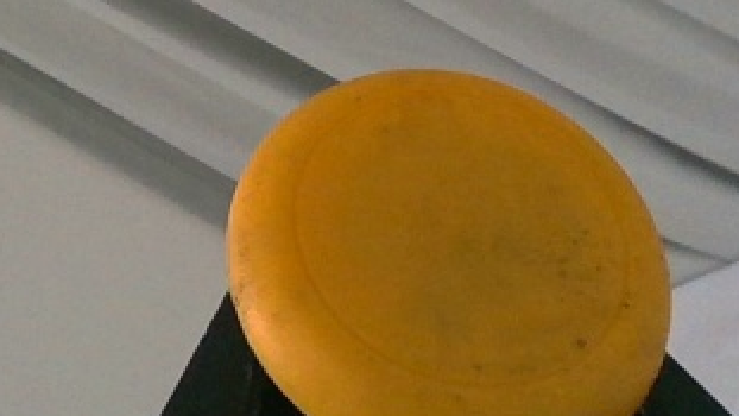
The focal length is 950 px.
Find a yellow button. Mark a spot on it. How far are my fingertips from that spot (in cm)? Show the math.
Where the fingertips would meet: pixel (370, 285), depth ≈ 10.0 cm
Yellow button: pixel (450, 276), depth ≈ 7.1 cm
Forward = object depth − fingertip depth = 7.1 − 10.0 = -2.9 cm
Right of the fingertips ≈ 0.4 cm
Down from the fingertips ≈ -0.7 cm
Distance = √(forward² + right² + down²) = √((-2.9)² + 0.4² + (-0.7)²) = 3.0 cm
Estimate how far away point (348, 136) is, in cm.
7.8
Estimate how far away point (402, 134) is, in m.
0.08
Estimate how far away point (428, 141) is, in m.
0.08
